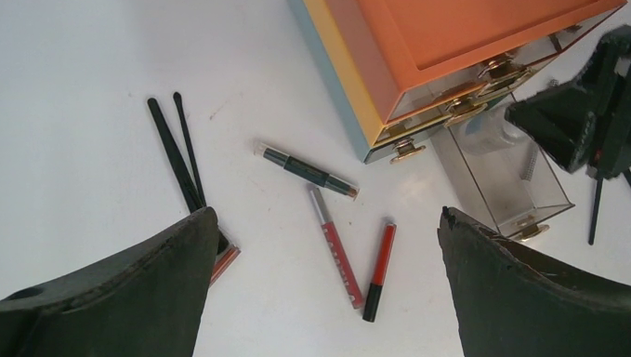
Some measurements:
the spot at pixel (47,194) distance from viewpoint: 17.5 inches
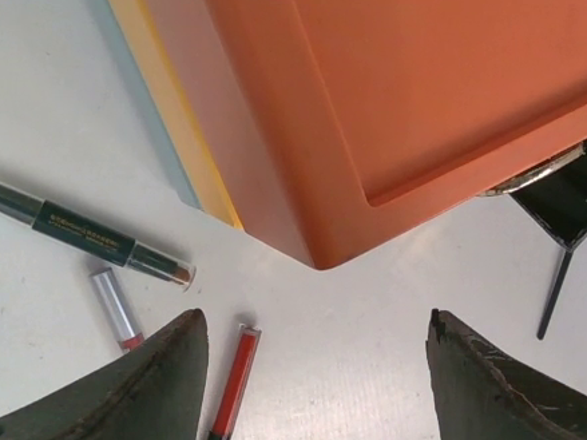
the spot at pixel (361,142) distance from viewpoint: 4.8 inches
